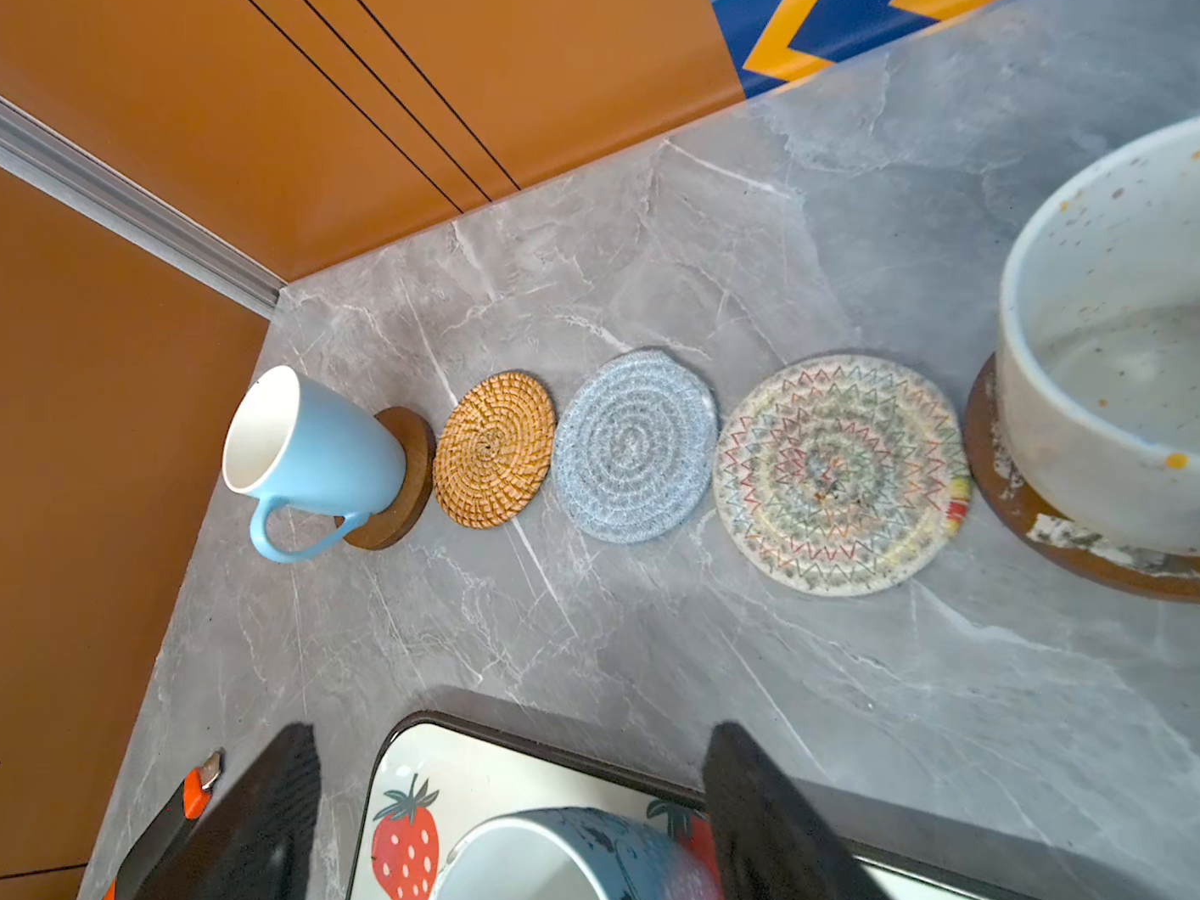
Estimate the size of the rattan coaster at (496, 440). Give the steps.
Real size ≈ 10.6 cm
Edge pixels: (459, 523), (531, 378)
Size in pixels = sqrt((531 - 459)^2 + (523 - 378)^2) = 162 px
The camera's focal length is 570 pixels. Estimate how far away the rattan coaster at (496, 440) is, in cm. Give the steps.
Distance = focal length * real size / size in pixels = 570 * 10.6 / 162 = 37.3 cm
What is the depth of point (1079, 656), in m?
0.20
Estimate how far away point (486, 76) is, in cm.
42.8
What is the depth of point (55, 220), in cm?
59.6
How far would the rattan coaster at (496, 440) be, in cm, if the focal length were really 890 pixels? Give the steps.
Distance = focal length * real size / size in pixels = 890 * 10.6 / 162 = 58.2 cm
